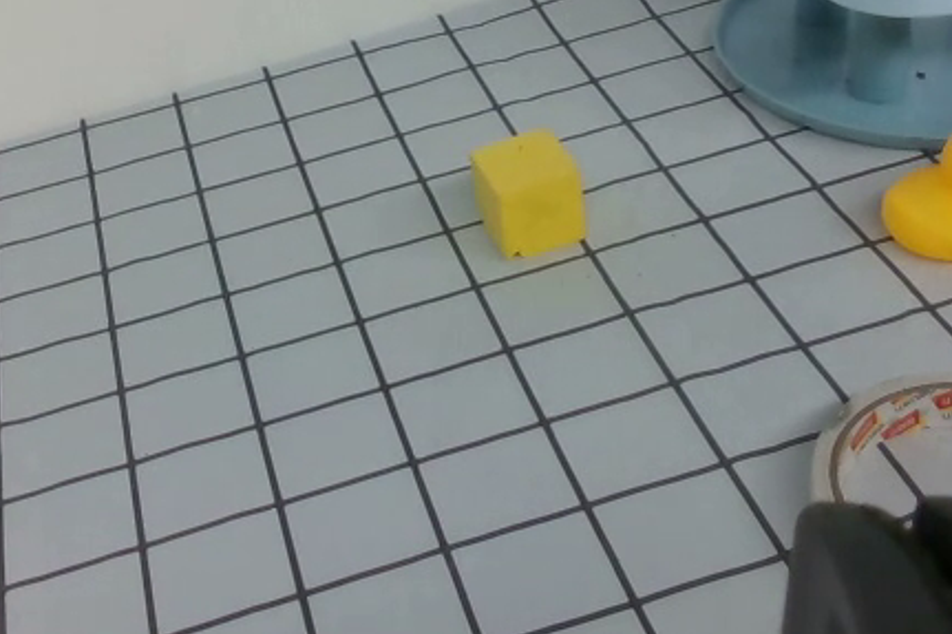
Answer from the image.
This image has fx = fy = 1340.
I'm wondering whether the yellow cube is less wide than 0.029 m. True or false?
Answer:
false
